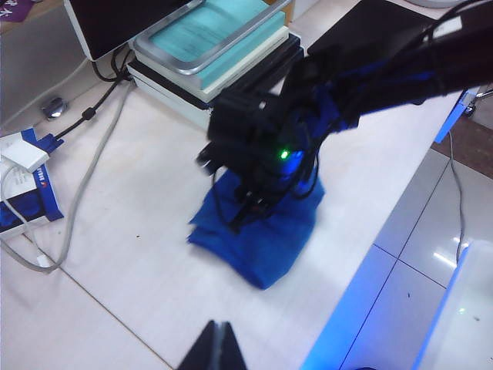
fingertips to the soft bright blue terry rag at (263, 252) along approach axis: 0.334 meters.
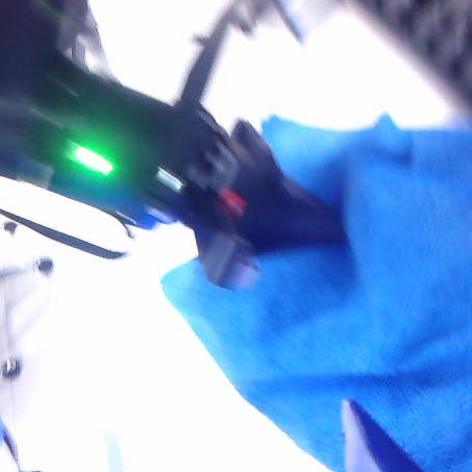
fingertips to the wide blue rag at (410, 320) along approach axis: 0.084 meters.
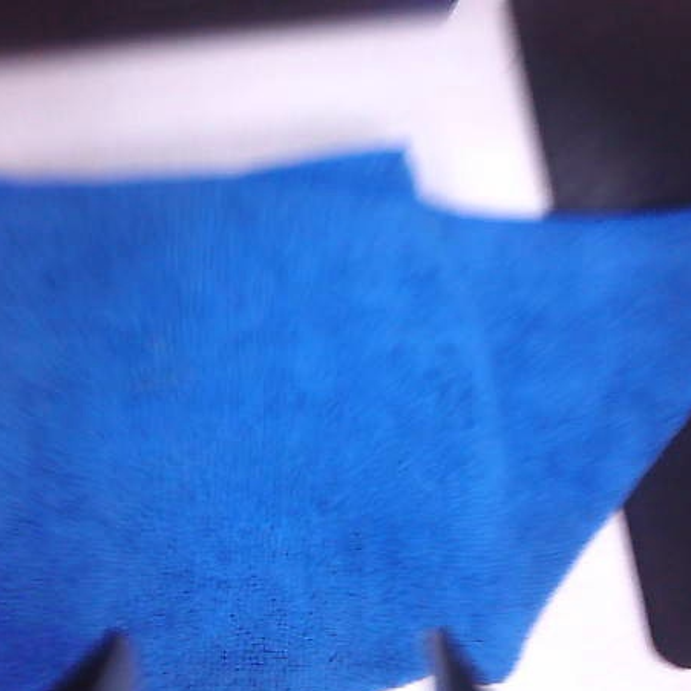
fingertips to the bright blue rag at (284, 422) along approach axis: 0.109 meters.
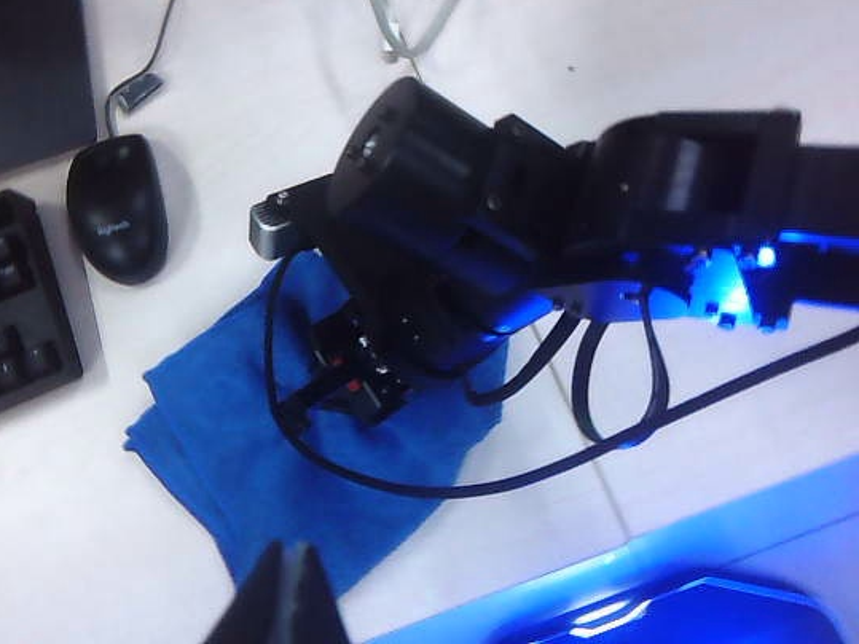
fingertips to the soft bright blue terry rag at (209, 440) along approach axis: 0.253 meters.
